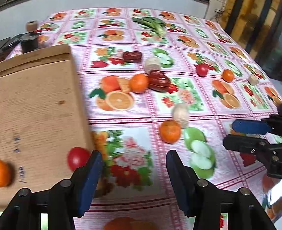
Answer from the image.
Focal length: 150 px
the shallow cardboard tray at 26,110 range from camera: 20.0 centimeters
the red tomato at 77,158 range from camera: 15.1 centimeters
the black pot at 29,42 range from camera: 27.1 centimeters
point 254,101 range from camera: 32.1 centimeters
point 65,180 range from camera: 7.5 centimeters
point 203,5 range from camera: 116.0 centimeters
